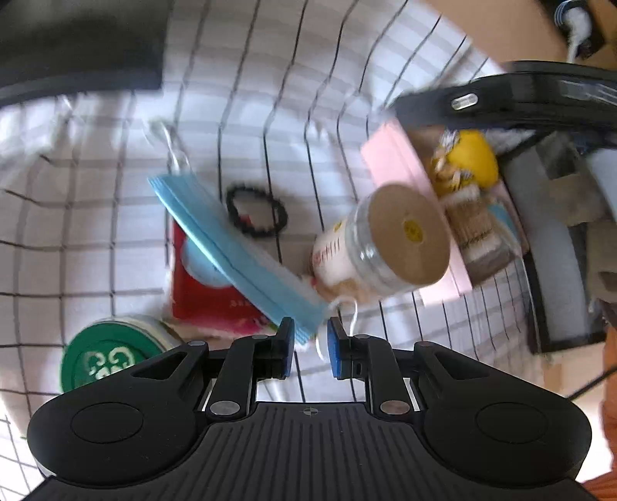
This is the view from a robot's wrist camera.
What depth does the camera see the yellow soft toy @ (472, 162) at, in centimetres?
Close to 28.9 cm.

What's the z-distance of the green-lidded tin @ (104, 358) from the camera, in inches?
Depth: 4.2 in.

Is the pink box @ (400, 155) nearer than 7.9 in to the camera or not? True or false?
False.

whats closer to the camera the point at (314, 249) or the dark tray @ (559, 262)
The point at (314, 249) is the nearer one.

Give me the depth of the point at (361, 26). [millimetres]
249 mm from the camera.

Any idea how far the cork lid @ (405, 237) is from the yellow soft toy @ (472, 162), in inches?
They're about 7.5 in apart.

